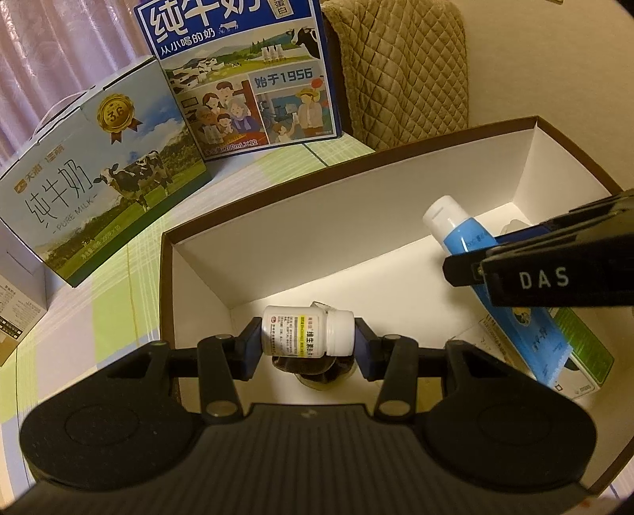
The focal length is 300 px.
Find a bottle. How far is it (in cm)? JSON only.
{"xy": [320, 329], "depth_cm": 14.0}
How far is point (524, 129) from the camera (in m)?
0.20
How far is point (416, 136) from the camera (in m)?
0.62
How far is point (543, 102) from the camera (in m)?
0.45
